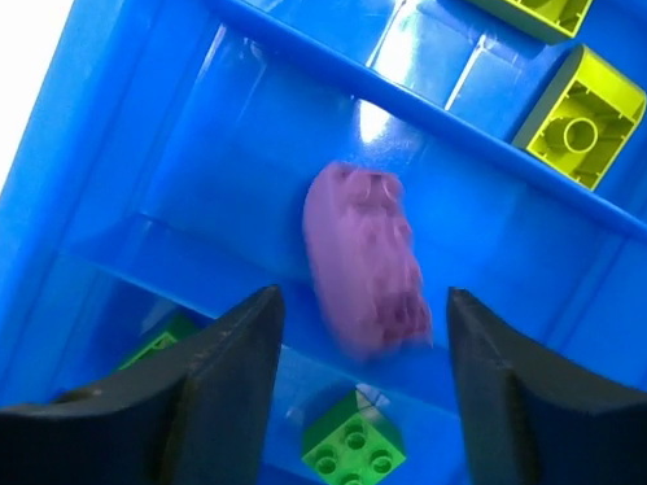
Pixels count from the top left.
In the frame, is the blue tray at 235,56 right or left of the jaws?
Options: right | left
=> left
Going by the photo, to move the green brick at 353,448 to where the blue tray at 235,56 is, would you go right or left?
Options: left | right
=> left
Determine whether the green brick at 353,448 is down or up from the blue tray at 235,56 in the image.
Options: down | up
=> down
